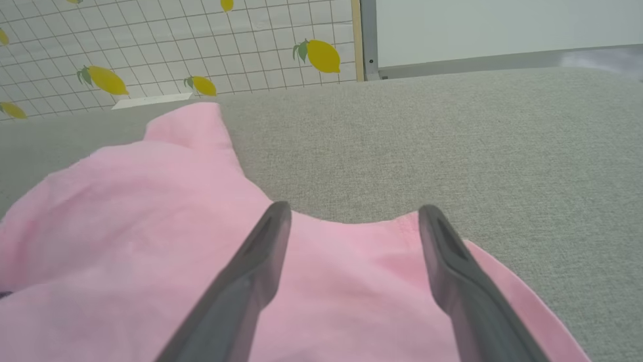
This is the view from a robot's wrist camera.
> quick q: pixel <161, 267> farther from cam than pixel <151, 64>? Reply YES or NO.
NO
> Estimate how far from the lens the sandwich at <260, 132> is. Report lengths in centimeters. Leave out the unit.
not found
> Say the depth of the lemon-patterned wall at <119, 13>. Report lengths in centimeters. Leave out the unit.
77.8
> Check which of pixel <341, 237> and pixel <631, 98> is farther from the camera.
pixel <631, 98>
